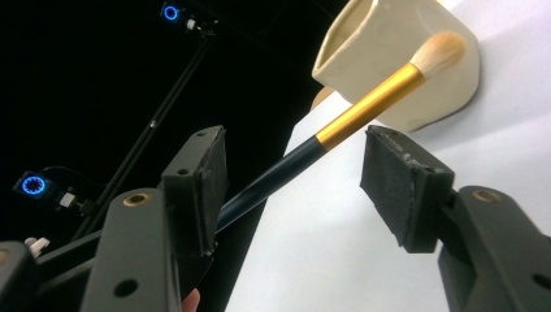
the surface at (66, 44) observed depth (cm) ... 106.8
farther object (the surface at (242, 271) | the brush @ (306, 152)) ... surface at (242, 271)
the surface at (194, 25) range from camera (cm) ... 115.2
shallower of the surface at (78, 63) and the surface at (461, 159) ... surface at (461, 159)
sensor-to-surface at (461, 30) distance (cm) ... 22.0
